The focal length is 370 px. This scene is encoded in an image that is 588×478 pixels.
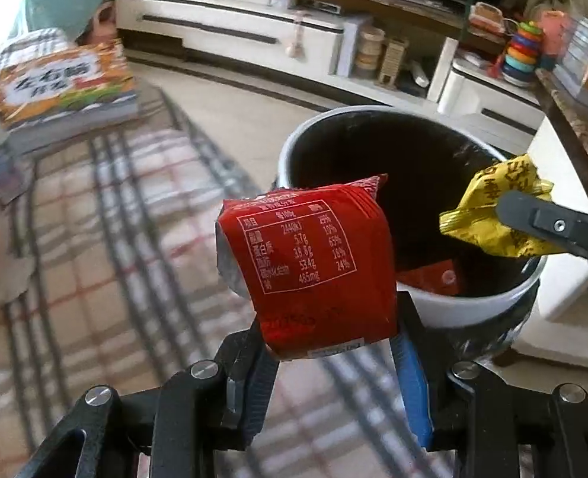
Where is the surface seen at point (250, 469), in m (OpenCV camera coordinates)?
(-0.021, 0.099, 0.134)

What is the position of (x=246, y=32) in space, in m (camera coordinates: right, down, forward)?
(-0.204, -0.795, 1.258)

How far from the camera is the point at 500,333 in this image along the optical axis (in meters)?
0.185

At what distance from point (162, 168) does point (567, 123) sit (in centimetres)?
77.3

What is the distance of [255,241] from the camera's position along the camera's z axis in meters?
0.092

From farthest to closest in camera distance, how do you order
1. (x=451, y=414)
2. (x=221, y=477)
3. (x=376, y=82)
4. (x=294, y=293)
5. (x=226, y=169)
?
(x=376, y=82) > (x=226, y=169) > (x=221, y=477) > (x=294, y=293) > (x=451, y=414)

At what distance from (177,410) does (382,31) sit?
4.552 feet

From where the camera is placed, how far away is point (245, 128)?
3.885 ft

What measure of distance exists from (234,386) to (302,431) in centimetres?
8.8

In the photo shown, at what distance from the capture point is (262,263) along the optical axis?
0.301ft

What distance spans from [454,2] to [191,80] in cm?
109.4

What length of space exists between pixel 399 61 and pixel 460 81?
0.244 metres

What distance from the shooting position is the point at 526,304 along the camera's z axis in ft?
0.642

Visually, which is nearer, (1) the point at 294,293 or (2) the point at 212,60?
(1) the point at 294,293

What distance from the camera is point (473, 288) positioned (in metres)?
0.282

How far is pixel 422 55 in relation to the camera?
1277 mm

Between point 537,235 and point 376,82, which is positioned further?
point 376,82

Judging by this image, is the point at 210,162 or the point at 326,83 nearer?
the point at 210,162

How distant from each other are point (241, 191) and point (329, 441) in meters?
0.150

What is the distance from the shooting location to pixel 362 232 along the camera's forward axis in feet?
0.310

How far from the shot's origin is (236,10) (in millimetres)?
1208

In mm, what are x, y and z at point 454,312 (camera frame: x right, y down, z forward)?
(82, 40, 176)

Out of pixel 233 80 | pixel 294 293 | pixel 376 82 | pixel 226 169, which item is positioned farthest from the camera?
pixel 233 80
